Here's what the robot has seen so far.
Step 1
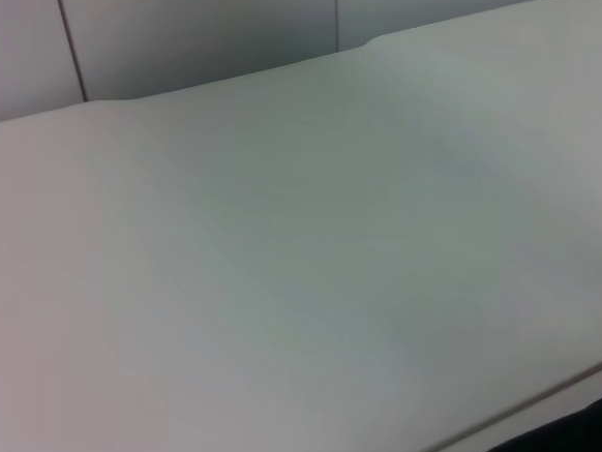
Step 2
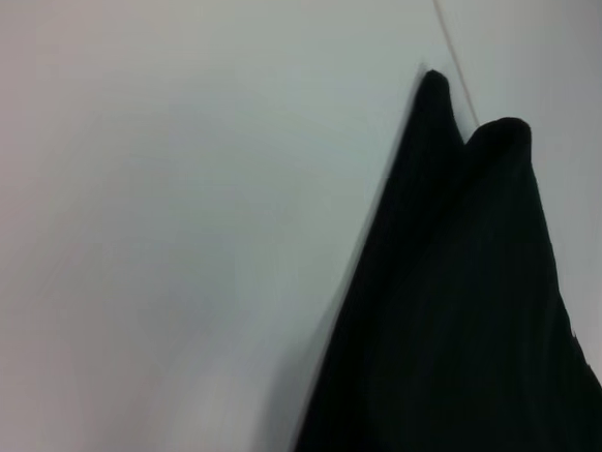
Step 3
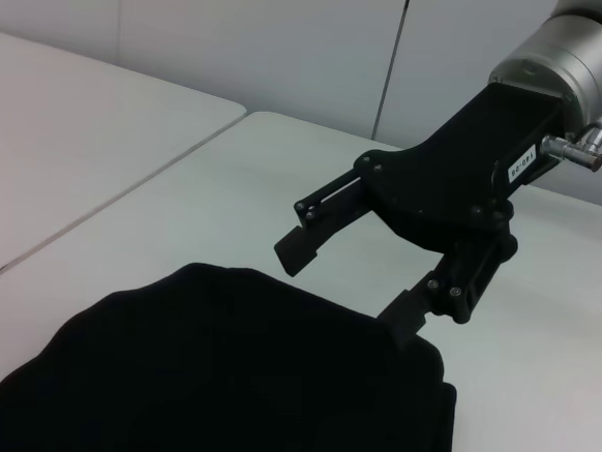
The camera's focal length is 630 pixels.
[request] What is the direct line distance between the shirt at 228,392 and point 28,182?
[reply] roughly 0.30 m
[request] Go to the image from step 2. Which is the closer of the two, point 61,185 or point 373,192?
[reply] point 61,185
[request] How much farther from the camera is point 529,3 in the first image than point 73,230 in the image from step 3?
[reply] 0.43 m
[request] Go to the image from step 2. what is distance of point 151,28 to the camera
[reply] roughly 0.16 m
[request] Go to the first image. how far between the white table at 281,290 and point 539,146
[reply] roughly 0.29 m
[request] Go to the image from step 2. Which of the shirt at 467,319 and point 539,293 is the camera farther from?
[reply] point 539,293
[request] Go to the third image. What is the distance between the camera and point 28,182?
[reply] roughly 0.55 m
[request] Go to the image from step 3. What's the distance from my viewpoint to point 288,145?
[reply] roughly 0.75 m
